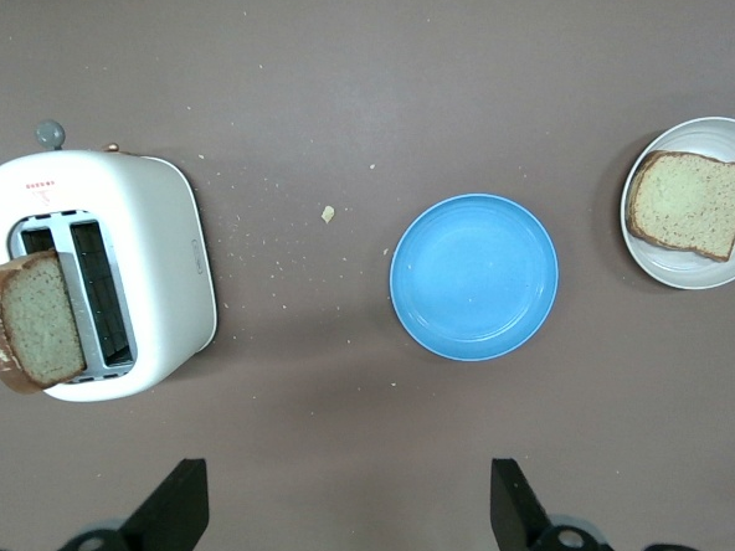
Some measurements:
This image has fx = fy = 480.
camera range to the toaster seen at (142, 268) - 42.1 centimeters
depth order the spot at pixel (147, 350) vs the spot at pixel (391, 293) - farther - the spot at pixel (391, 293)
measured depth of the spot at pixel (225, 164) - 56.0 centimeters
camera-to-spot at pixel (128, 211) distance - 41.5 centimeters
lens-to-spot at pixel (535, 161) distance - 56.0 centimeters
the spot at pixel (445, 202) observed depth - 54.7 centimeters
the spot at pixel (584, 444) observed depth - 61.6 centimeters
